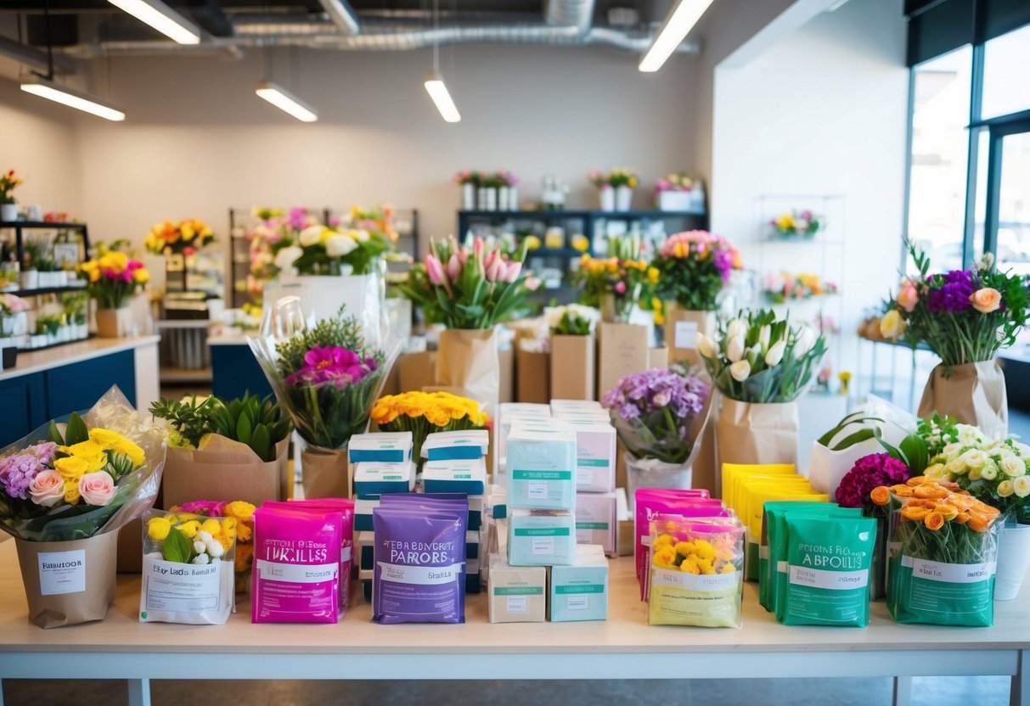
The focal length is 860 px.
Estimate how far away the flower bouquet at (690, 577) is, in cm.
166.4
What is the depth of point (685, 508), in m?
1.886
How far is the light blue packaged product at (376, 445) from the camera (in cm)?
191.0
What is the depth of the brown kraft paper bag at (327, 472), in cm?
215.0
